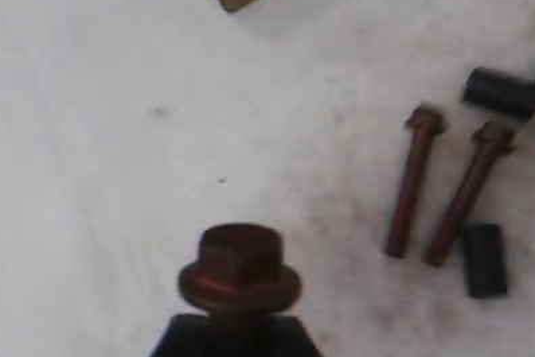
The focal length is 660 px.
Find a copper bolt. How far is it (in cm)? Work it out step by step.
Position in the image: (425, 123)
Edge pixels: (385, 251), (431, 106)
Span in pixels = sqrt((431 - 385)^2 + (251 - 106)^2) = 152 px
Physical span ≈ 7.4 cm
Depth = focal length * physical span / span in pixels = 660 * 7.4 / 152 = 32.1 cm
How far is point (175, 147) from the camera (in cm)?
35.9
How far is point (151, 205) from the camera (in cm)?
35.5
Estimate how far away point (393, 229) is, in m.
0.32
